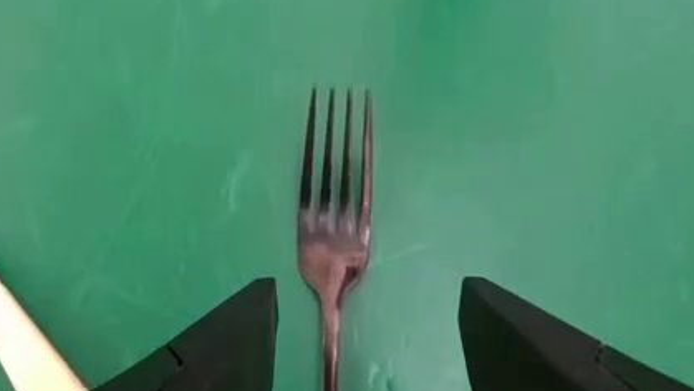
<question>Measure the gap from the fingertips to the black-handled fork at x=333, y=249. Round it. Write numbers in words.</question>
<answer>Seven centimetres.</answer>
